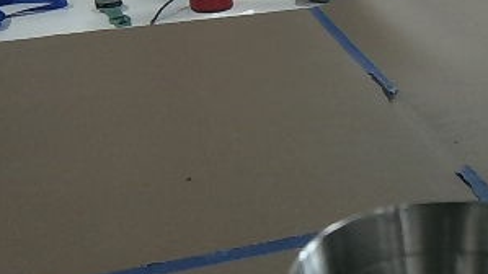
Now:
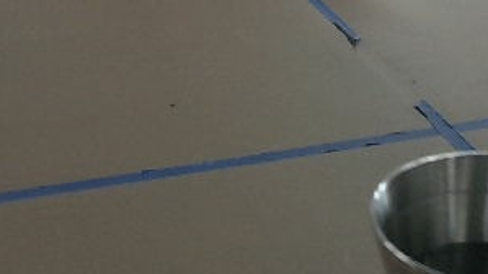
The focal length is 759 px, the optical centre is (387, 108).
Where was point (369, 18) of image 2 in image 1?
[408, 66]
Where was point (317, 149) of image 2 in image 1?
hidden
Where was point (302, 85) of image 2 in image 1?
[332, 149]
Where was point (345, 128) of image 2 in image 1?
[378, 202]
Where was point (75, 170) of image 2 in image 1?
[75, 264]
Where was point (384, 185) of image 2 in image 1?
moved
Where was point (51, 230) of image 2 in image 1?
out of view
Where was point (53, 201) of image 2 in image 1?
out of view
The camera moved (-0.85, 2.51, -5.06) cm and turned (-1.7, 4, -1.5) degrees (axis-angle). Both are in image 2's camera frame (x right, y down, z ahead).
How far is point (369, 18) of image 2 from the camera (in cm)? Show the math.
Same point in image 1: (408, 66)
Lens distortion: small
Without the rotation = (408, 66) rotated by (1.7, -4, 1.5) degrees = (356, 43)
Shift in y = 43 - 18 = 25 px
Pixels from centre = 43 - 108 = -65 px
Depth = (focal length · move down - pixels from centre · move ahead) / shift = (759 · 2.51 - (-65) · (-5.06)) / 25 = (1905.09 - 328.9) / 25 = 1576.19 / 25 = 63.0 cm
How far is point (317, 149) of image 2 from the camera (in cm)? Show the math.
Same point in image 1: hidden, so can't triangulate
Estimated depth ≈ 41.5 cm
